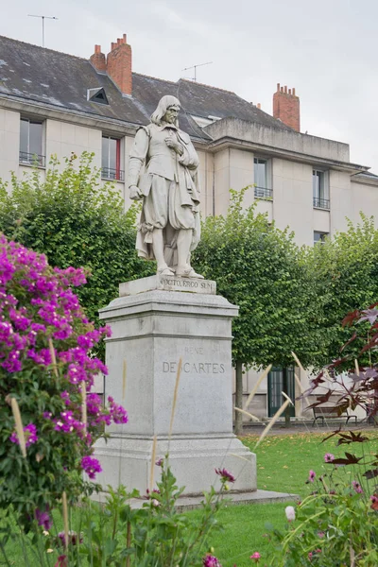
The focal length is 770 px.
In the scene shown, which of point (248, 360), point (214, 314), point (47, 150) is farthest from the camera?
point (47, 150)

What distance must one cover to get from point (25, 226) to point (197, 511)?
1533 centimetres

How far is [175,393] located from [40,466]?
0.94 metres

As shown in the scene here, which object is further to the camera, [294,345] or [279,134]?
[279,134]

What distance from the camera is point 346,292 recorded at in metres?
28.3

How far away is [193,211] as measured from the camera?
32.6 ft

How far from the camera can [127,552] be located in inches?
137

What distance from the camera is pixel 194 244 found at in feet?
33.0

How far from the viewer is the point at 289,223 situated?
120ft

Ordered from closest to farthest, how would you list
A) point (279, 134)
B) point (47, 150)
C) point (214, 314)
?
point (214, 314)
point (47, 150)
point (279, 134)

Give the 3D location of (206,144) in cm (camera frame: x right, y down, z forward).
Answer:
(78, -623, 3447)

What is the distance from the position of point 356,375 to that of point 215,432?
16.3 feet

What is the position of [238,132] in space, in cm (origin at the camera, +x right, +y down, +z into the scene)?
(222, -676, 3456)

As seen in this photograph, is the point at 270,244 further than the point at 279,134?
No

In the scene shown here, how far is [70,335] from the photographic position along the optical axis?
12.8 ft

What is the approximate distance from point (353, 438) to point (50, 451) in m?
1.82

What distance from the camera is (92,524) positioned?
3.77m

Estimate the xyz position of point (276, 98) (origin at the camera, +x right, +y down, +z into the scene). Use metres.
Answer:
(4.77, -10.07, 42.03)

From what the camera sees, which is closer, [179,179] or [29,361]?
[29,361]

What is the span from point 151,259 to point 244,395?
21.7 meters

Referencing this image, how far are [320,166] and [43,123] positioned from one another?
14.5 metres

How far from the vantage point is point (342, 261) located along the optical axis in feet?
95.3

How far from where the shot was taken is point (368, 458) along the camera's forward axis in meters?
11.8
